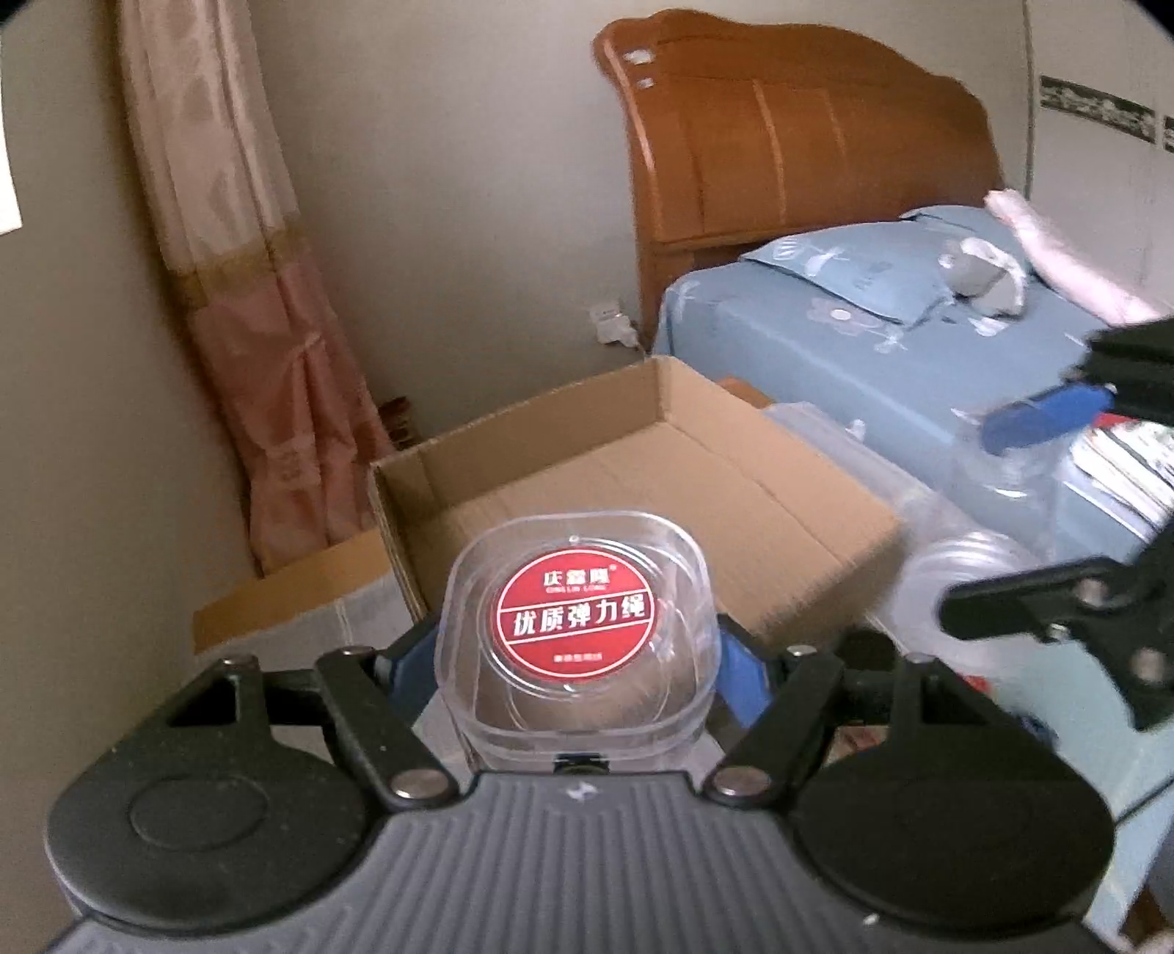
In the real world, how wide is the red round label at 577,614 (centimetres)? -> approximately 4.0 cm
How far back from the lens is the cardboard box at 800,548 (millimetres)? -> approximately 334 mm
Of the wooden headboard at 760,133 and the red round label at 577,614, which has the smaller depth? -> the red round label
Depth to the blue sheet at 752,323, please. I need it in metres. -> approximately 0.905 m
